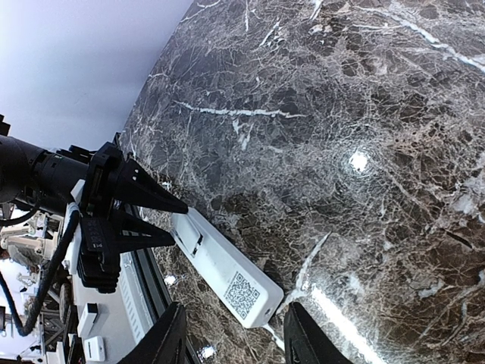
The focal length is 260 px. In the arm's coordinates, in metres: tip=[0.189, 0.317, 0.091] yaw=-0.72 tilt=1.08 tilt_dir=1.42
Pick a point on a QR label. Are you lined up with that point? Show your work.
QR label: pixel (241, 295)
Spot straight below the gripper: (330, 298)
Gap right in the picture ≈ -0.060 m
Gap up in the picture ≈ 0.005 m
Picture right, in the arm's axes = (cos(yaw), sin(yaw)) = (cos(-0.72), sin(-0.72)) = (0.752, -0.659)
Picture up, in the arm's axes = (-sin(yaw), cos(yaw)) = (0.659, 0.752)
Move = gap right · picture right + gap up · picture up = -0.060 · (0.752, -0.659) + 0.005 · (0.659, 0.752) = (-0.042, 0.043) m
New position = tip + move = (0.189, 0.317) + (-0.042, 0.043) = (0.147, 0.360) m
Distance to move = √((-0.042)² + 0.043²) = 0.060 m
Lined up (within 0.02 m)? 0.060 ≥ 0.02, so no
